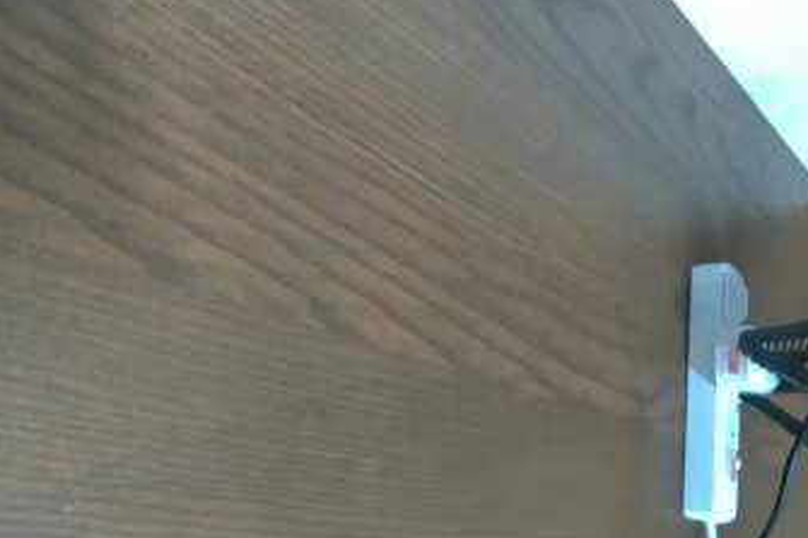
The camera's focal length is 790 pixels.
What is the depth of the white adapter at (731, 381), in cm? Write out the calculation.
Physical span ≈ 19.8 cm
Edge pixels: (728, 522), (735, 272)
Apparent span = sqrt((735 - 728)^2 + (522 - 272)^2) = 250 px
Depth = focal length * physical span / apparent span = 790 * 19.8 / 250 = 62.6 cm
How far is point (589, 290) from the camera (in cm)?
51.5
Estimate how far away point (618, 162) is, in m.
0.552
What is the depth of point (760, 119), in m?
0.792
